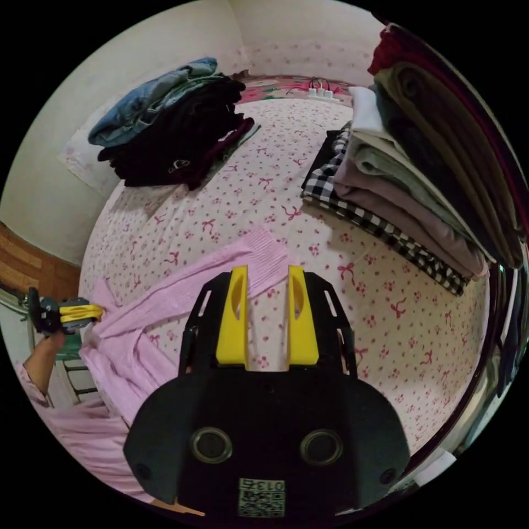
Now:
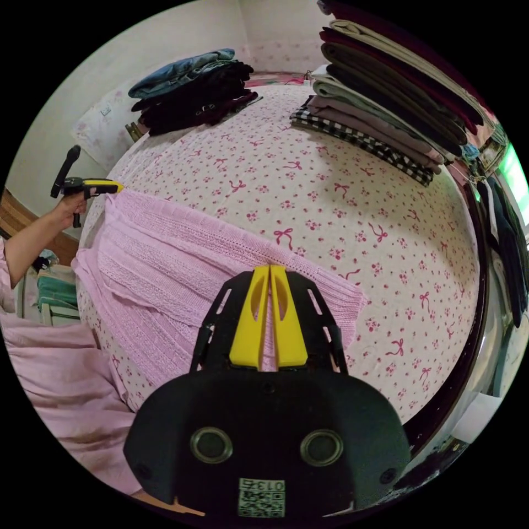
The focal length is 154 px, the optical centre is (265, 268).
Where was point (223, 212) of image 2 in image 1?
hidden
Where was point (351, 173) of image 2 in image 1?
[376, 320]
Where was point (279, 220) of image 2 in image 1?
hidden
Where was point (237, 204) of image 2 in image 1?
hidden
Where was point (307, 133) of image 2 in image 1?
[325, 224]
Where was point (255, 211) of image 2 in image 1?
hidden
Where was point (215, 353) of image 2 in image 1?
on the gripper
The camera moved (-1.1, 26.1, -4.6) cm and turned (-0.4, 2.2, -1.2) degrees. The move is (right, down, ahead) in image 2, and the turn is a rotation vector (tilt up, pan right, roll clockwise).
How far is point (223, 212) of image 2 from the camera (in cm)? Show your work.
Match in image 1: hidden, so can't triangulate
Depth: about 23.5 cm
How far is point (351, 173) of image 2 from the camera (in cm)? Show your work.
Match in image 1: (376, 320)
Lens distortion: too large to triangulate
Depth: about 23.7 cm
